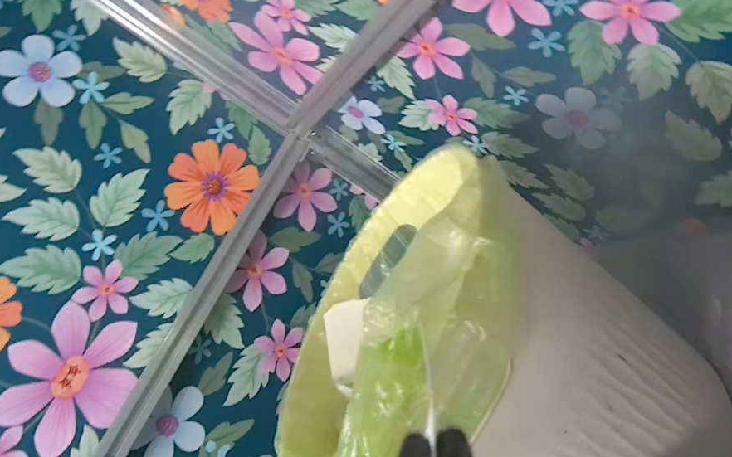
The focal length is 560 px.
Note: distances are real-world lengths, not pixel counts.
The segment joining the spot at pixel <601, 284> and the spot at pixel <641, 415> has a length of 8.8 cm.
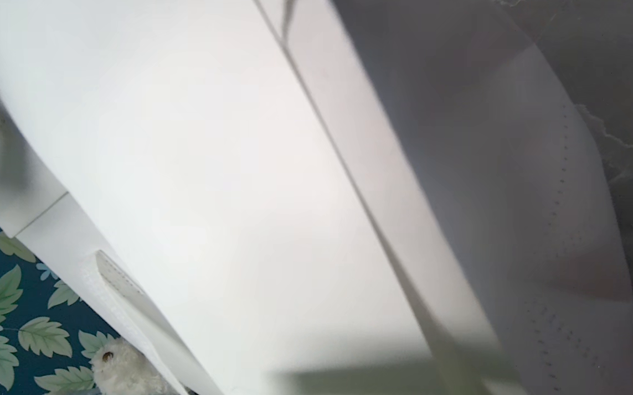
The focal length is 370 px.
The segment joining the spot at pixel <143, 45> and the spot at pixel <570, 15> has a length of 28.4 cm.
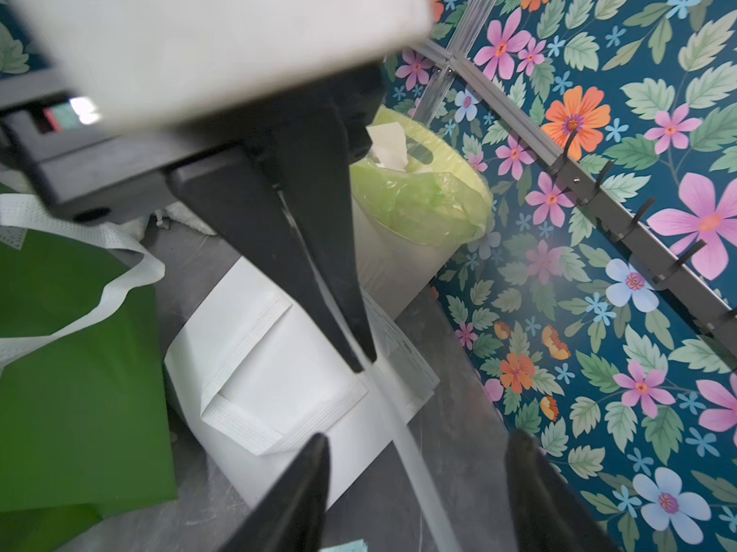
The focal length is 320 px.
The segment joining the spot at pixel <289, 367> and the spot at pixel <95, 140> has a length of 27.5 cm.
